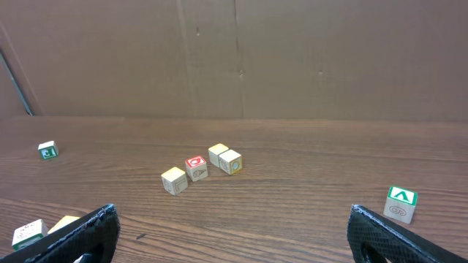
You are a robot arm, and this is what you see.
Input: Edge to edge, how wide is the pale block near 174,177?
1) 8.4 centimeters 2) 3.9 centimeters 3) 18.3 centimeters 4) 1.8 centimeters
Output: 2)
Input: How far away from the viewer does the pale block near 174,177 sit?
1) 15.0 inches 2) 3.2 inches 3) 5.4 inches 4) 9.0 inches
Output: 1)
